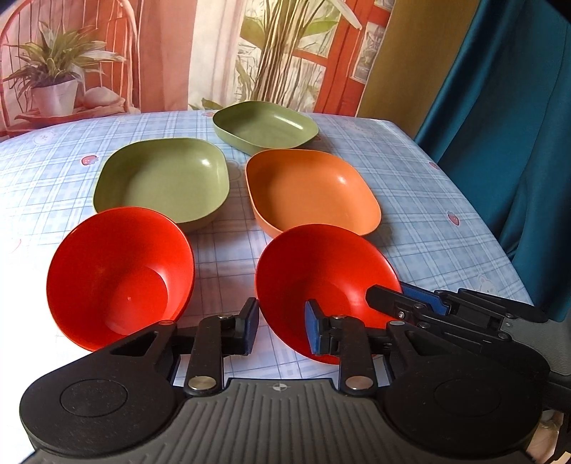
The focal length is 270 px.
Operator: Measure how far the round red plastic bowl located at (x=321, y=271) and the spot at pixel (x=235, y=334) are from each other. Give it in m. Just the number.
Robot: 0.129
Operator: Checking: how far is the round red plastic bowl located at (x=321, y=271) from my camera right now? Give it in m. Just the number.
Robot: 0.216
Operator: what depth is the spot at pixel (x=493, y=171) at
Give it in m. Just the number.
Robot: 0.476
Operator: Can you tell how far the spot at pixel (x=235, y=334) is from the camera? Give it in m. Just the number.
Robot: 0.097
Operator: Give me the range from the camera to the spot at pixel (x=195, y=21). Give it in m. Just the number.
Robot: 0.344
